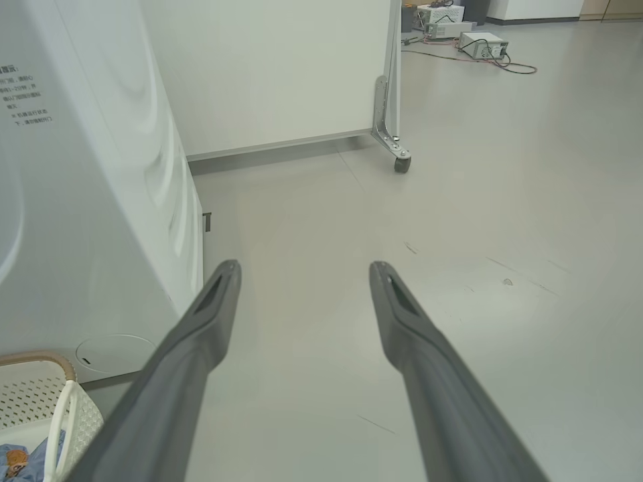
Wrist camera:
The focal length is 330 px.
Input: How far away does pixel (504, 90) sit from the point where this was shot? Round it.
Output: The camera is 152 centimetres from pixel (504, 90).
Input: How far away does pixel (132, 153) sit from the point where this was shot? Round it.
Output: The camera is 36 centimetres from pixel (132, 153).
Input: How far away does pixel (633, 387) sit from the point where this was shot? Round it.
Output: The camera is 51 centimetres from pixel (633, 387).
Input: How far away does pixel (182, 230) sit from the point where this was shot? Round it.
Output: The camera is 54 centimetres from pixel (182, 230).
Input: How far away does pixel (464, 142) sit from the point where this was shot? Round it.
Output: The camera is 113 centimetres from pixel (464, 142).
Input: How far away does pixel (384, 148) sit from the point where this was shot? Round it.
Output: The camera is 110 centimetres from pixel (384, 148).
